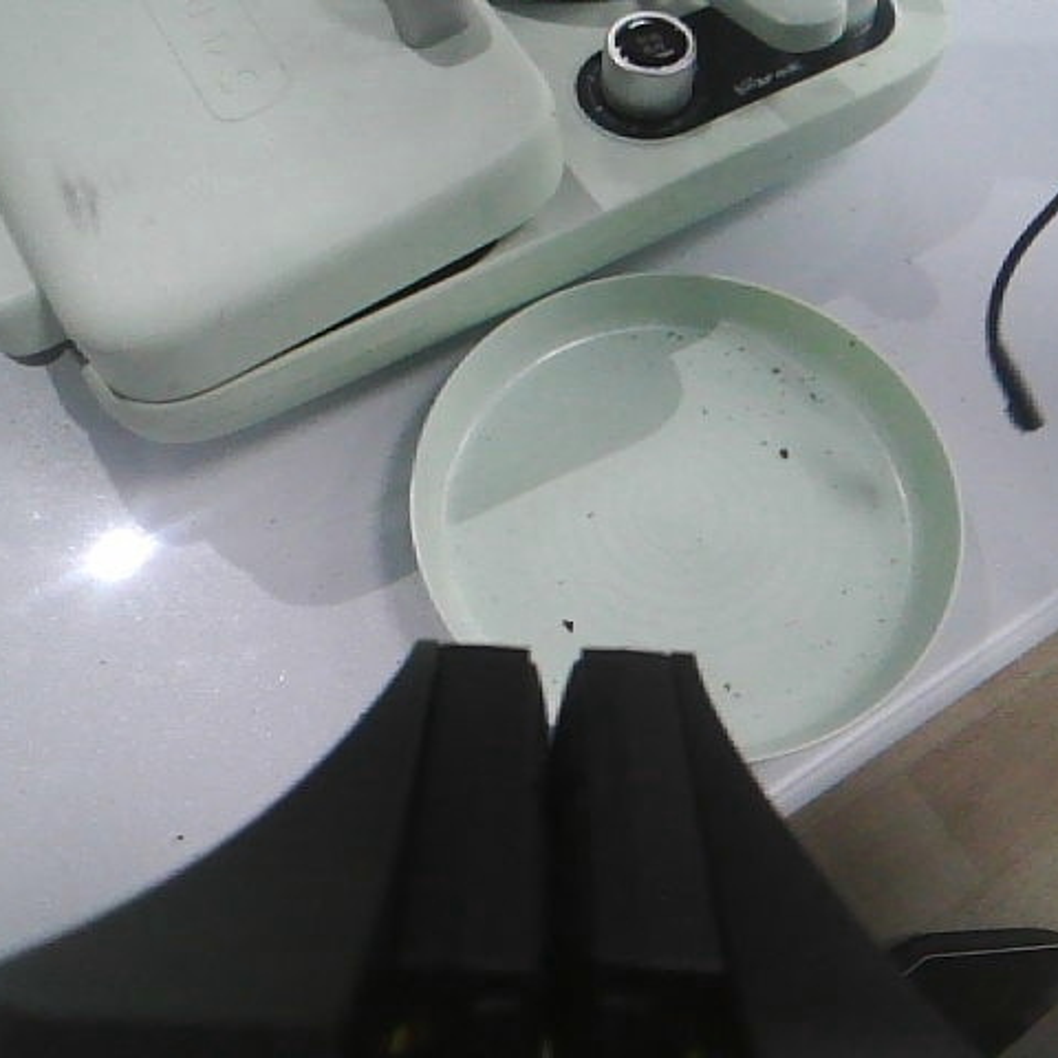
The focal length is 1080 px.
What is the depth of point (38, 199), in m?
0.321
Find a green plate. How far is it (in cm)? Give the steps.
Position in the image: (666, 461)
Opposite edges: (426, 427), (955, 580)
Size in the image = sqrt((955 - 426)^2 + (580 - 427)^2) = 551 px
Actual size: about 18.4 cm
Depth = focal length * actual size / size in the image = 1080 * 18.4 / 551 = 36.1 cm
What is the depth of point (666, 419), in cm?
39.5
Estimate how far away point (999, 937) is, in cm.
100.3
